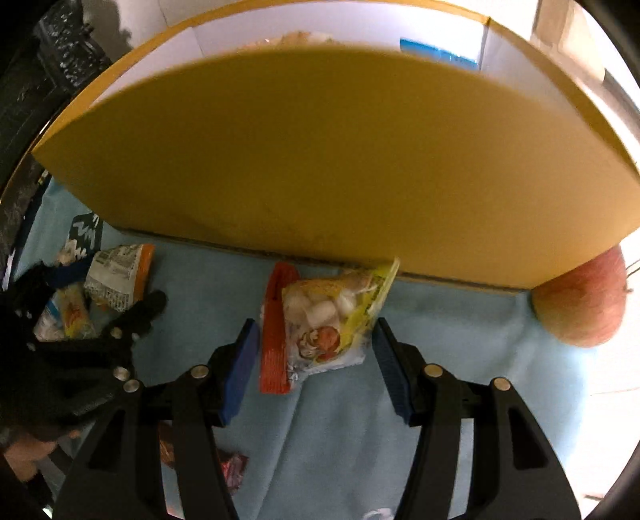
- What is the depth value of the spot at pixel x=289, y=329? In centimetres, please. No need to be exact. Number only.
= 10
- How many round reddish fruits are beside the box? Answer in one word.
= One
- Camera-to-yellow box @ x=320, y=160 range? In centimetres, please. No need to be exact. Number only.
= 6
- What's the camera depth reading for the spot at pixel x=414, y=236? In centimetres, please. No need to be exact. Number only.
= 9
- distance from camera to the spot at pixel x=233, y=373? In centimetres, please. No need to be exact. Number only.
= 8
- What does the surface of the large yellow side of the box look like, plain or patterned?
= Plain, with no printed pattern
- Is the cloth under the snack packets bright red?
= No, it's blue-grey.
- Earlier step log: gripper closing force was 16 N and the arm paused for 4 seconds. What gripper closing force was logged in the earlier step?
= The logged gripper closing force was 16 N.
